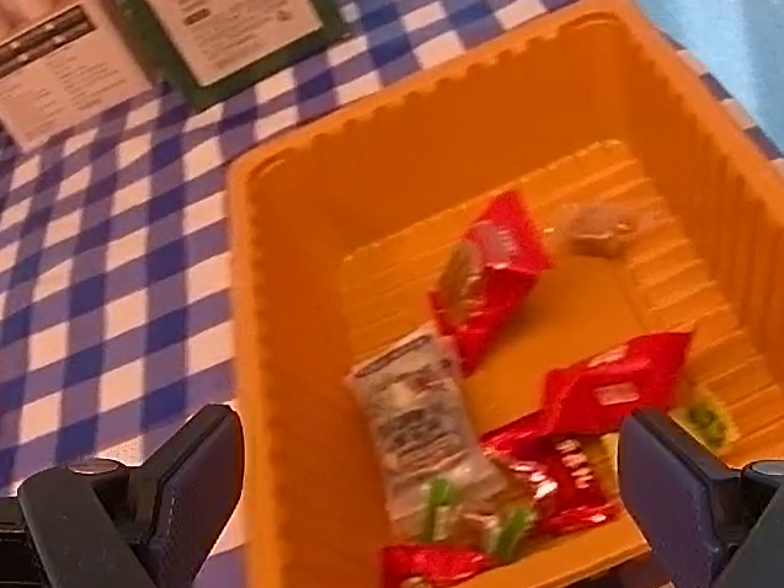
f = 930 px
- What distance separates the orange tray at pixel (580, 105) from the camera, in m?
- 0.450 metres
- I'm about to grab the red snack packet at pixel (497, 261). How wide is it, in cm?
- 3.6 centimetres
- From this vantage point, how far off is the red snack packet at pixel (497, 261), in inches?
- 14.5 inches
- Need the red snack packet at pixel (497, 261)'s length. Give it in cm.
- 6.1 centimetres
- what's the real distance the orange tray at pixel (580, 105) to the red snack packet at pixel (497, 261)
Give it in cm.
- 11.8 centimetres
